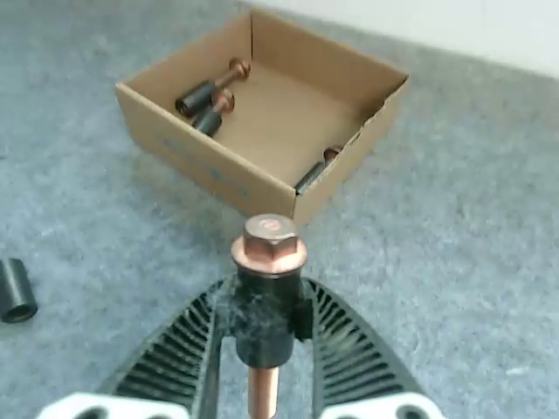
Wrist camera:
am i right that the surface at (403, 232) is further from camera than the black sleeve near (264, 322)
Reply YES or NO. YES
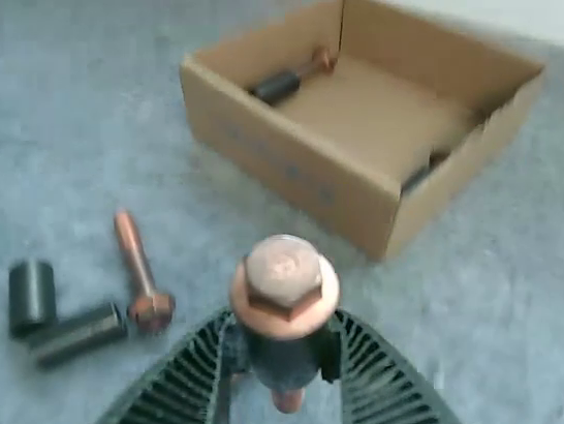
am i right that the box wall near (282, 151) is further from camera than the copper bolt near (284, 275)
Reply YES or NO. YES
